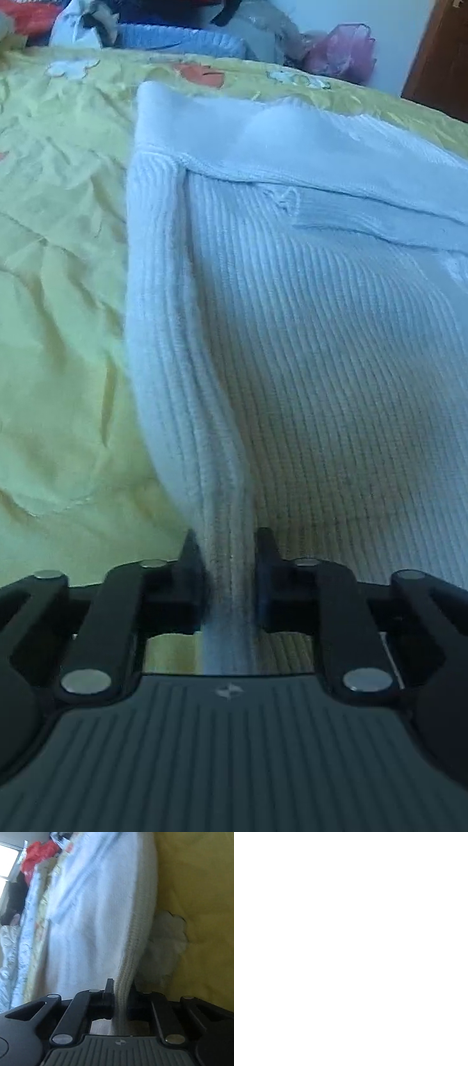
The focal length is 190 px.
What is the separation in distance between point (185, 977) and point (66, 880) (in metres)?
0.43

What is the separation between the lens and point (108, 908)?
0.823 feet

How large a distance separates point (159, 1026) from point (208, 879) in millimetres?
118

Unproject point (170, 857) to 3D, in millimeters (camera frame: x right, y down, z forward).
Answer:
(53, -90, 170)

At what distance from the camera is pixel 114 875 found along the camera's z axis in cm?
25.7

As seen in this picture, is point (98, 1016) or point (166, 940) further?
point (166, 940)

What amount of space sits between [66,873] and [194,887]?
44.0 centimetres

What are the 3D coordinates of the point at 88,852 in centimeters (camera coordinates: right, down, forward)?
(-6.1, -20.3, 36.6)

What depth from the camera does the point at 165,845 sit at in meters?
0.18

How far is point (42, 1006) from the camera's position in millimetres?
80

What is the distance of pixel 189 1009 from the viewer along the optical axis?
0.08 m

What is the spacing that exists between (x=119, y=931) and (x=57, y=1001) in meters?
0.14

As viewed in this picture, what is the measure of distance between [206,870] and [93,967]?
178mm

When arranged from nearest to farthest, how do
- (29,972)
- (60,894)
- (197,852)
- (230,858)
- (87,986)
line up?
(230,858)
(197,852)
(87,986)
(60,894)
(29,972)

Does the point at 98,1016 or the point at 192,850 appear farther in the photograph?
the point at 192,850

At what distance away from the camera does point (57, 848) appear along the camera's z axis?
3.254 feet

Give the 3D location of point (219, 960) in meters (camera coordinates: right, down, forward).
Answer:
(0.067, 0.008, 0.113)

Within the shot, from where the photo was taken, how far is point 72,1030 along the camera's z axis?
63mm

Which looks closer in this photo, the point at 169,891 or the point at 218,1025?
the point at 218,1025

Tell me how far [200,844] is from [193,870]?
0.090ft

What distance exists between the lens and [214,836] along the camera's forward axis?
0.13m

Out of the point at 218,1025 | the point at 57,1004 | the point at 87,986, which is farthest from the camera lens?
the point at 87,986

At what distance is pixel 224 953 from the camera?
0.11 m
